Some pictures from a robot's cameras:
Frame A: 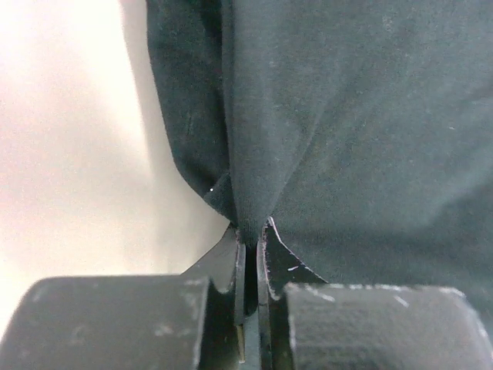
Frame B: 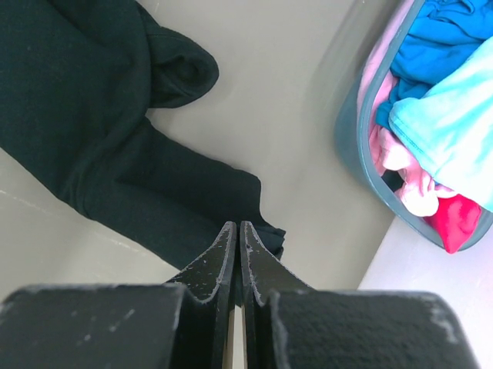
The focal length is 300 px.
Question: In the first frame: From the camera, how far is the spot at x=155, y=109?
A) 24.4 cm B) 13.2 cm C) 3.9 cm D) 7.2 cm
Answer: B

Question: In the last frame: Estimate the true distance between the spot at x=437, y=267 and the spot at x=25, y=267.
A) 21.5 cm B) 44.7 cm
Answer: B

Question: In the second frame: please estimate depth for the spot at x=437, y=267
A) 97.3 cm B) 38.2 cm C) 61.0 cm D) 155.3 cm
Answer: B

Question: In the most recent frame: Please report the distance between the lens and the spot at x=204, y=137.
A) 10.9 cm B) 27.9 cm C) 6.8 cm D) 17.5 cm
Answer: B

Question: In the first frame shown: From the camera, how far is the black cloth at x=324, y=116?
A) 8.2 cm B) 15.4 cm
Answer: B

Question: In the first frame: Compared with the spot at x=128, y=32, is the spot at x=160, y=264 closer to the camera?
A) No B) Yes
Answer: A

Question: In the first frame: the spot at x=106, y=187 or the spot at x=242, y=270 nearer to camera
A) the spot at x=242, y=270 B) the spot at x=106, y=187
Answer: A

